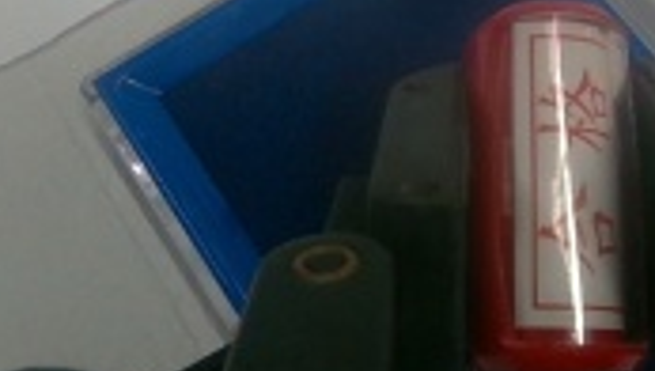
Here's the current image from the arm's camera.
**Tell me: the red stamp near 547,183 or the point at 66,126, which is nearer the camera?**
the red stamp near 547,183

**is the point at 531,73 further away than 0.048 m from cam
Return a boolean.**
true

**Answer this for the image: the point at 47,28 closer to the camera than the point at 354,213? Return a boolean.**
false

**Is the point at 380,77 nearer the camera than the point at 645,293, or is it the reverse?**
the point at 645,293

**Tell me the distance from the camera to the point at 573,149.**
approx. 0.090 m

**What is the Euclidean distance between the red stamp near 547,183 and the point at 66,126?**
approx. 0.104 m

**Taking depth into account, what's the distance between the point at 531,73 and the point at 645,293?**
approx. 0.028 m

